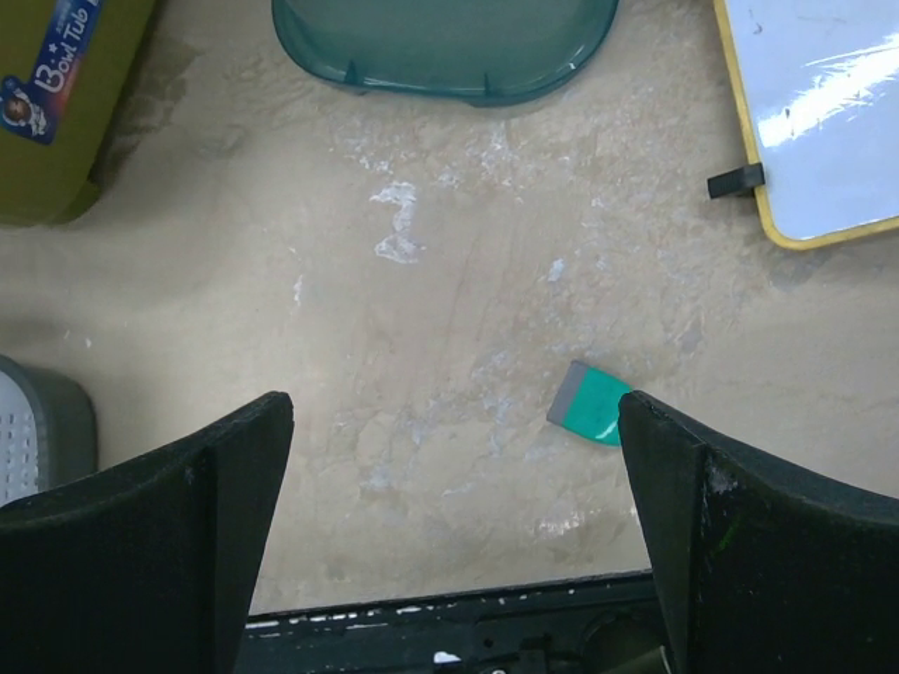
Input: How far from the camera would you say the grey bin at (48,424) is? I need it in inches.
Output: 15.0in.
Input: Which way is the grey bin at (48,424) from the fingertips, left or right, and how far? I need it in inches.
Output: Left 11.3in.
